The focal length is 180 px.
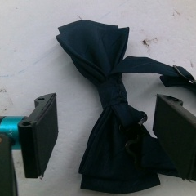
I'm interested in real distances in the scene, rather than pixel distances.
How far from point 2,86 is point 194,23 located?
0.519ft

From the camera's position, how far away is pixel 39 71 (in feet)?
0.42

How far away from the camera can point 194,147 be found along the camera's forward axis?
0.213ft

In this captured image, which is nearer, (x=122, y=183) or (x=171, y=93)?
(x=122, y=183)

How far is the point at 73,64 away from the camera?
131 millimetres

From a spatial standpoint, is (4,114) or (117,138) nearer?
(117,138)

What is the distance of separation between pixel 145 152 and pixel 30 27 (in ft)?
0.41

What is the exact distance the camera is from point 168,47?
0.456 ft

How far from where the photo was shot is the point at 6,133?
0.07 meters

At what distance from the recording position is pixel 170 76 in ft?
0.35

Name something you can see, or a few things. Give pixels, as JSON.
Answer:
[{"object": "dark blue bow tie", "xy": [108, 114]}]

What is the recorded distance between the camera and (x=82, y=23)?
0.11 meters

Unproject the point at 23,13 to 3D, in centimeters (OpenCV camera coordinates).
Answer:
(-6.2, -7.0, 14.2)

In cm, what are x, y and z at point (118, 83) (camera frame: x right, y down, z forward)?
(1.1, -0.8, 9.7)

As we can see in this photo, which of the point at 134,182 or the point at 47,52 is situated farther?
the point at 47,52

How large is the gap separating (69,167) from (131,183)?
0.04 meters

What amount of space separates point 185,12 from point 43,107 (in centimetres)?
14.1

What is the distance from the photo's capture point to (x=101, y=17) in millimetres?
144
